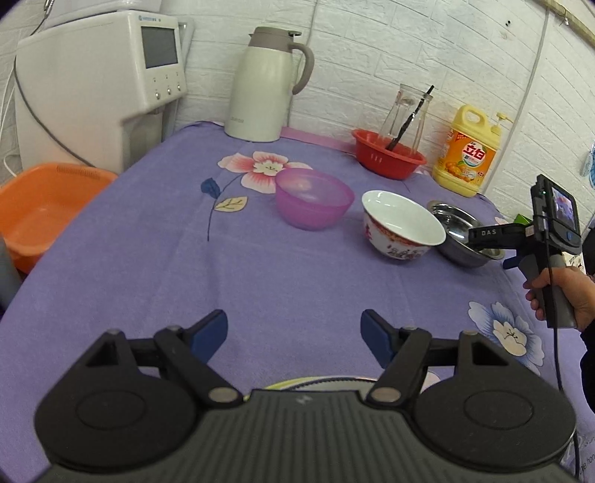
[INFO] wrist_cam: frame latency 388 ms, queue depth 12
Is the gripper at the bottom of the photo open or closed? The gripper is open, with its two fingers apart.
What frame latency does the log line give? 388 ms
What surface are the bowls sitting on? A table with a purple flowered cloth
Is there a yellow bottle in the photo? Yes, there is.
Seen from the camera, which is farther off, pixel (238,315) or pixel (510,294)? Pixel (510,294), it's more distant.
